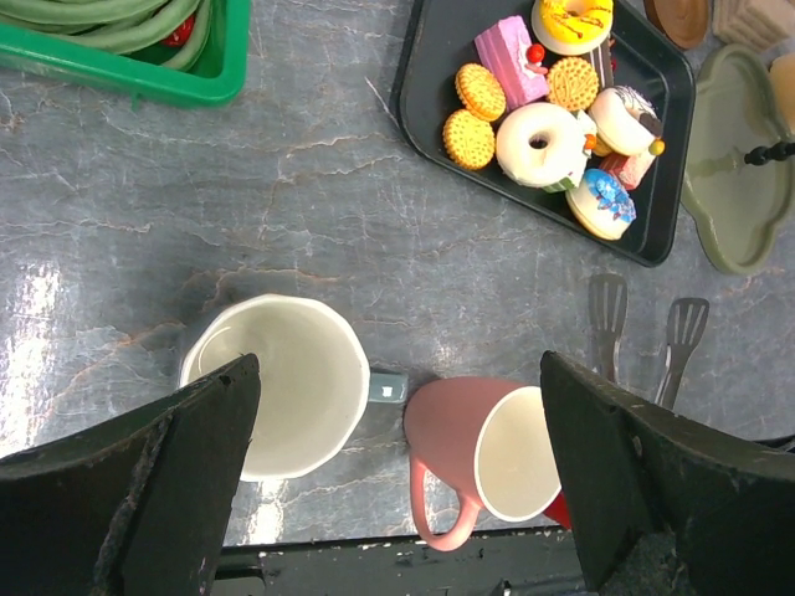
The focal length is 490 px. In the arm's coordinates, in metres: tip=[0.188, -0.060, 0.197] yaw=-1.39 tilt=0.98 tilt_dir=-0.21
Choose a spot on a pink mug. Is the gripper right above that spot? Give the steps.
Pink mug: at (476, 431)
Spot straight below the gripper: (264, 335)
Offset right in the image: about 0.105 m
Offset up in the image: about -0.056 m
Image right, in the arm's axes = (cos(yaw), sin(yaw)) = (cos(-1.39), sin(-1.39)) = (0.180, -0.984)
Image up, in the arm's axes = (-sin(yaw), cos(yaw)) = (0.984, 0.180)
Move = offset right * image right + offset up * image up = 0.105 * (0.180, -0.984) + (-0.056) * (0.984, 0.180) = (-0.036, -0.113) m
New position = tip + move = (0.188, -0.060) + (-0.036, -0.113) = (0.152, -0.173) m
Distance to move = sqrt((-0.036)^2 + (-0.113)^2) = 0.119 m
Lined up (within 0.02 m)? 0.119 >= 0.02, so no
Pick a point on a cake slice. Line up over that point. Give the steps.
Cake slice: at (503, 44)
Spot straight below the gripper: (264, 335)
Offset right in the image: about 0.183 m
Offset up in the image: about 0.225 m
Image right, in the arm's axes = (cos(yaw), sin(yaw)) = (cos(-1.39), sin(-1.39)) = (0.180, -0.984)
Image up, in the arm's axes = (-sin(yaw), cos(yaw)) = (0.984, 0.180)
Move = offset right * image right + offset up * image up = 0.183 * (0.180, -0.984) + 0.225 * (0.984, 0.180) = (0.254, -0.140) m
New position = tip + move = (0.188, -0.060) + (0.254, -0.140) = (0.442, -0.200) m
Distance to move = sqrt(0.254^2 + (-0.140)^2) = 0.290 m
Lined up to begin with (within 0.02 m)? 0.290 >= 0.02, so no
